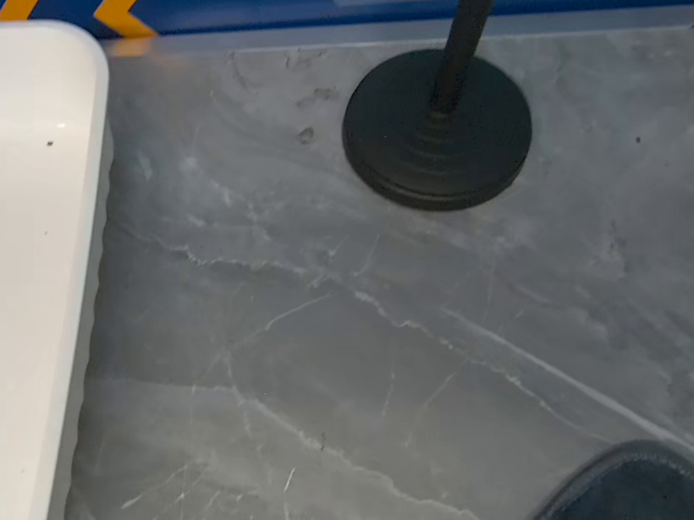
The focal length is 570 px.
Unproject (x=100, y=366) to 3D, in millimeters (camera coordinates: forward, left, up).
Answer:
(306, 144, -57)

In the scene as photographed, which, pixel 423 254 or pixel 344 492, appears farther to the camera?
pixel 423 254

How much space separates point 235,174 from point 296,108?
0.215 feet

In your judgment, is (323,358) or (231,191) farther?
(231,191)

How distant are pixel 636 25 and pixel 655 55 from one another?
0.027m

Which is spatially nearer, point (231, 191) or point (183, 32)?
point (231, 191)

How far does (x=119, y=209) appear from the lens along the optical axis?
1.185 ft

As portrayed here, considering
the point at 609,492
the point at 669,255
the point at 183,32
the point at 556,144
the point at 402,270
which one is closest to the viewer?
the point at 609,492

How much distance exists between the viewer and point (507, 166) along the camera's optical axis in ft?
1.289

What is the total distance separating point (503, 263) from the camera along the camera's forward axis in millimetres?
373

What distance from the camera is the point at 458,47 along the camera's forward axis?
354mm

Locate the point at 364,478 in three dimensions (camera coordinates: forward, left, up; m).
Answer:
(0.297, -0.008, -0.107)

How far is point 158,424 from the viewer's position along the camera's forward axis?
0.295 m

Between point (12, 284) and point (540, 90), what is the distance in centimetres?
36.8

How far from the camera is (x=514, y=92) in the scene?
0.418 m

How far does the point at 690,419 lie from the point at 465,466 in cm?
11.9

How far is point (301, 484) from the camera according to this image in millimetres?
290

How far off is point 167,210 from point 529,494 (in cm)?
25.8

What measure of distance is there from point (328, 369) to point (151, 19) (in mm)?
306

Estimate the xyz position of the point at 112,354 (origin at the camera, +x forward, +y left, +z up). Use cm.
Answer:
(31.1, 13.8, -5.1)

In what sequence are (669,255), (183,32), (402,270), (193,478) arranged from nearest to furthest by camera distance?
(193,478) → (402,270) → (669,255) → (183,32)

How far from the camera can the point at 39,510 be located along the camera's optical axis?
203 millimetres

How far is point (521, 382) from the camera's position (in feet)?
1.103
